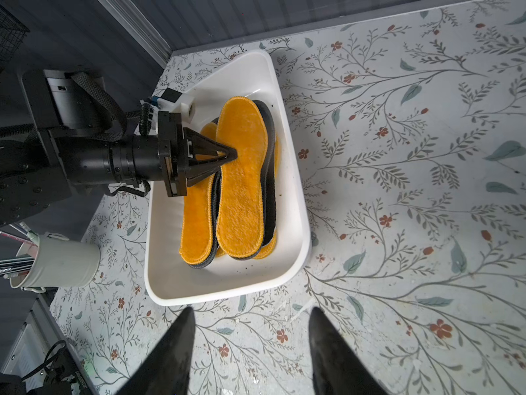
side shift to align with the white storage box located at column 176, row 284 (inches; use signs: + is right) = -4.5
the white storage box camera range (inches) = 12.8
